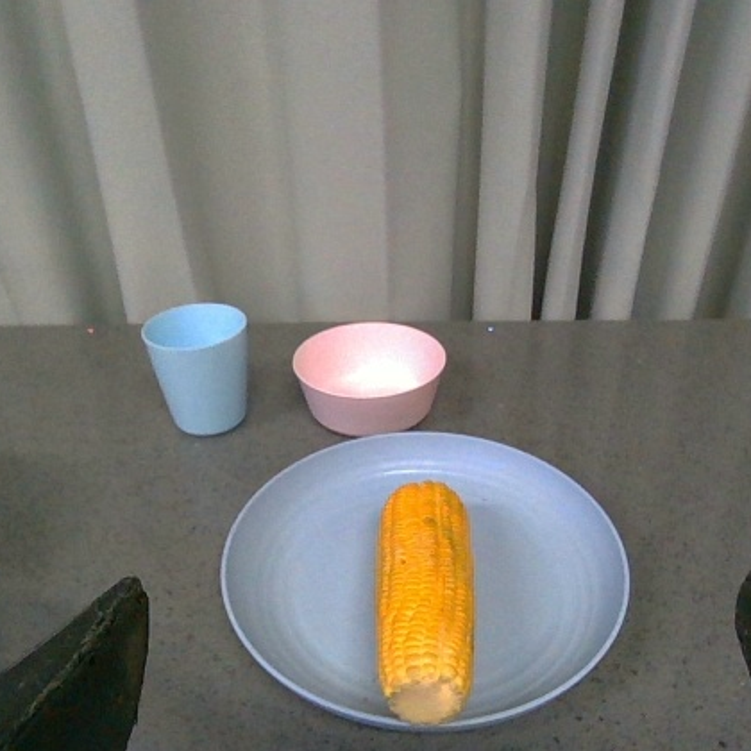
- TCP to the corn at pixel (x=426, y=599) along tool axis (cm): 16.9
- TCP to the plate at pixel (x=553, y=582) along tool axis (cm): 23.7
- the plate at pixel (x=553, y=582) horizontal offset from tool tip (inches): right 3.6
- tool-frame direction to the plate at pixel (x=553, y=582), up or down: down
